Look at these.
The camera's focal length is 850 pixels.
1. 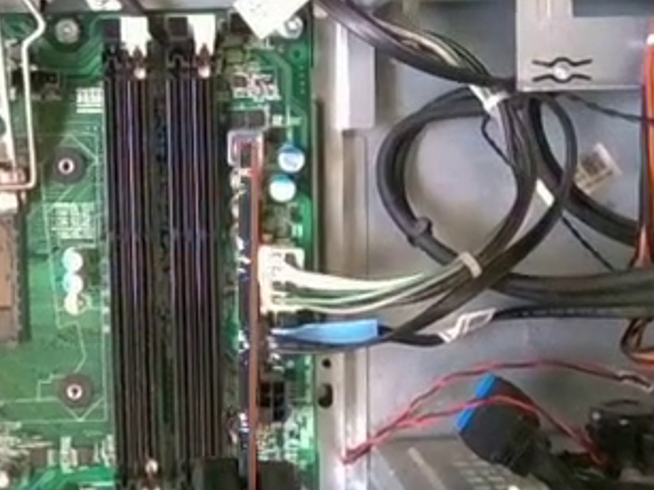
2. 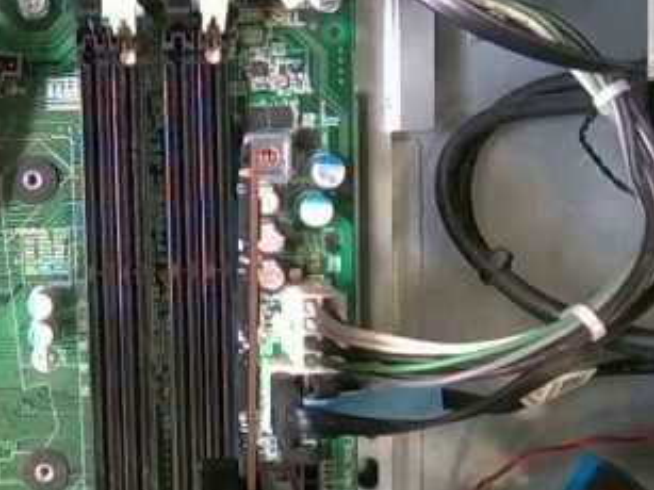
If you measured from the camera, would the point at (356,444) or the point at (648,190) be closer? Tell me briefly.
The point at (648,190) is nearer.
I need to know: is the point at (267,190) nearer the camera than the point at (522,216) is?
Yes
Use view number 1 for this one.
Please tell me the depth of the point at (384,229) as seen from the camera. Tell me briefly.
I'd estimate 29.9 cm.
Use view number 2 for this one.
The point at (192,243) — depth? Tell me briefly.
That's 20.5 cm.
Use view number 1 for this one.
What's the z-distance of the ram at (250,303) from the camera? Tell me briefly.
That's 26.7 cm.
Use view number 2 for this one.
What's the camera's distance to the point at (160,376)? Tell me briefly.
It's about 20.8 cm away.
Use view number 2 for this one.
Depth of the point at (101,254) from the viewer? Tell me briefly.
It's about 20.3 cm away.
